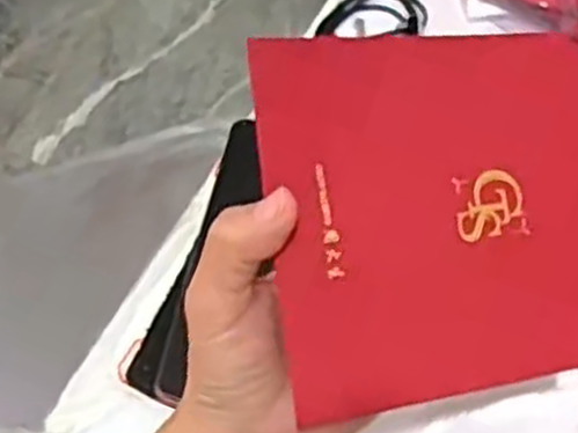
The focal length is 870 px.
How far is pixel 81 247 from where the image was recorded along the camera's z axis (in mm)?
729

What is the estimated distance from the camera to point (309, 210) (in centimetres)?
31.8

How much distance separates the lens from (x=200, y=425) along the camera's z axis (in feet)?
1.115

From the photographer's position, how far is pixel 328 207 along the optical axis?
32.0 cm

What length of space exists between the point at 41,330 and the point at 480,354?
462 mm

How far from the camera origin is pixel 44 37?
64.82 inches

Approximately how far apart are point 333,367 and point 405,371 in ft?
0.096

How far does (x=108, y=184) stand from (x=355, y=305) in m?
0.309

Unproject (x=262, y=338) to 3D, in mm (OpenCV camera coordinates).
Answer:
(-9, 46, 330)

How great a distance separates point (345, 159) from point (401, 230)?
34 millimetres

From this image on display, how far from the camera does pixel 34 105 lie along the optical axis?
5.225ft

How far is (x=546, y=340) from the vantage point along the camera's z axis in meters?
0.337

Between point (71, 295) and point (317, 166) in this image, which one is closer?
point (317, 166)

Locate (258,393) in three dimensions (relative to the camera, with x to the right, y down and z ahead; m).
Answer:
(-0.010, 0.067, 0.335)

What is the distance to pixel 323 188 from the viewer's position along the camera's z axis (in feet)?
1.052

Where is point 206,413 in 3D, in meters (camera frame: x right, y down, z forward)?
(-0.030, 0.075, 0.338)

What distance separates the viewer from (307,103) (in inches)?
12.62

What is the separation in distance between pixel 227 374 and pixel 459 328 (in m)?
0.089
